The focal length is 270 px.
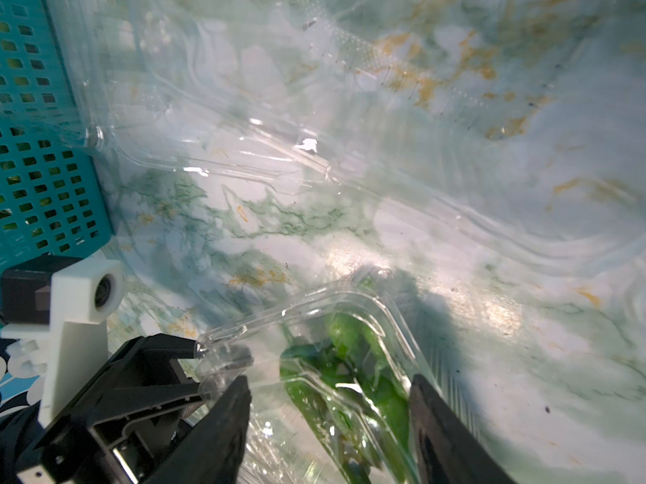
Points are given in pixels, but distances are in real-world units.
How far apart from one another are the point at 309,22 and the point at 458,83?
7.1 cm

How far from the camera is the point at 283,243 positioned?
175 mm

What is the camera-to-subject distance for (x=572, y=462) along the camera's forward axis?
0.141m

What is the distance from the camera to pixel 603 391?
0.403 feet

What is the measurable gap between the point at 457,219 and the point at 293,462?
10.42 inches

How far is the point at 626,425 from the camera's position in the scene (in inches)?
4.87

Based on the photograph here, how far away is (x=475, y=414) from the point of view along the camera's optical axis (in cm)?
15.6

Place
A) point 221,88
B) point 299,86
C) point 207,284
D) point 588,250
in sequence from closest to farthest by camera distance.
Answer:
point 588,250 → point 299,86 → point 221,88 → point 207,284

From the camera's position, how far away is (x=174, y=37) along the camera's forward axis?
0.158 m

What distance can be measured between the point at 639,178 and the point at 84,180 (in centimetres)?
36.3

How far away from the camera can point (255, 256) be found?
7.50 inches

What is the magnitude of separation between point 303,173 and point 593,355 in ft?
0.509

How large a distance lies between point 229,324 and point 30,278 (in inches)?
5.02

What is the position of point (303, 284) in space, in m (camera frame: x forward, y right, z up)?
(0.180, -0.013, -0.026)

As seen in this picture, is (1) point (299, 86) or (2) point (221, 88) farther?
(2) point (221, 88)

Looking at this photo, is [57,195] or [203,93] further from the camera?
[57,195]

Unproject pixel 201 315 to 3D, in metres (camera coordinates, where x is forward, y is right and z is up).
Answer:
(0.250, -0.112, -0.063)

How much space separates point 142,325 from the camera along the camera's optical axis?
32.3 centimetres

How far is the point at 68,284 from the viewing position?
0.148m

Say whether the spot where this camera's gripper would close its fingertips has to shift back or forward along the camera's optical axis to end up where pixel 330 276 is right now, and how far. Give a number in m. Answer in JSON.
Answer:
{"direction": "forward", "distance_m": 0.071}

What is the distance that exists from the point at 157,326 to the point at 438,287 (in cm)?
30.4

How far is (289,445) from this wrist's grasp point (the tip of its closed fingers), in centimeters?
20.6

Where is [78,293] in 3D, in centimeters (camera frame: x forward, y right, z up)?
(15.0, -13.7, -2.7)

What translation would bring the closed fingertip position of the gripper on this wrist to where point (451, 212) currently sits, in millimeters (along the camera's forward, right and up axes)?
(28, 59, 62)

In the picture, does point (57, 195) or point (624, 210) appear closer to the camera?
point (624, 210)

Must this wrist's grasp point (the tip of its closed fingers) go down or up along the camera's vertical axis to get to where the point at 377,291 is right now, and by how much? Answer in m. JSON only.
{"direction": "up", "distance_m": 0.023}

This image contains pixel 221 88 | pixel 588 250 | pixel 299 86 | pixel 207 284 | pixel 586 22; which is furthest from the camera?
pixel 207 284
